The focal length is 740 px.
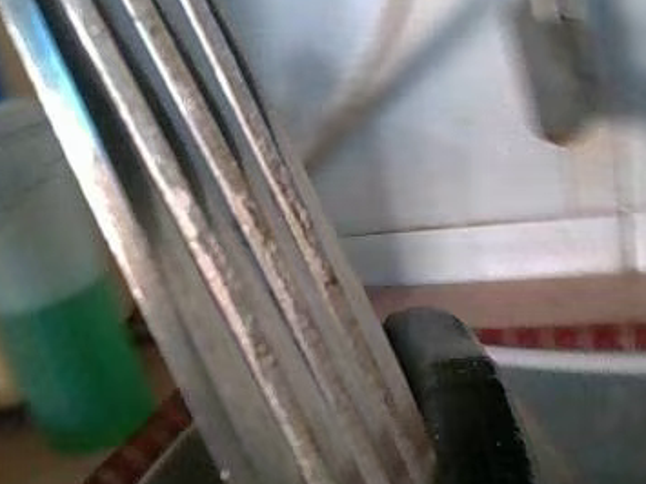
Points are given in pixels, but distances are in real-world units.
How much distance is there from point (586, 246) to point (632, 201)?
36 millimetres

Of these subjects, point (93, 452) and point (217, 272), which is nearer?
point (217, 272)

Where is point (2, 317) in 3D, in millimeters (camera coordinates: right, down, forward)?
(-147, 35, 331)

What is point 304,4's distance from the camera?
0.425 meters

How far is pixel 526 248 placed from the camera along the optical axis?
43.3 centimetres

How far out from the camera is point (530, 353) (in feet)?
1.200

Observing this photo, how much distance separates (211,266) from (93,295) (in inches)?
11.95

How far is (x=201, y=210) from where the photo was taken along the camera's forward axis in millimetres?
75

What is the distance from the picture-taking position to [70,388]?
0.349m

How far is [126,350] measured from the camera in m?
0.381

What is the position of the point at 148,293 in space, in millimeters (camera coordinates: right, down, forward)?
(-17, 5, 72)

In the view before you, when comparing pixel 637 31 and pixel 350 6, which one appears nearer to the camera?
pixel 637 31

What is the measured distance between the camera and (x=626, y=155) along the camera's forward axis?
397mm

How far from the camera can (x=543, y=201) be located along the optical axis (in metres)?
0.420

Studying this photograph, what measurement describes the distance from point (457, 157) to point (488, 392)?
1.194ft

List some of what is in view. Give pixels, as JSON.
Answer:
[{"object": "metal fork", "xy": [233, 248]}]

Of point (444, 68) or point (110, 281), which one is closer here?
point (110, 281)

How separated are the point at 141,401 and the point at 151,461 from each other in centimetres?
3.3
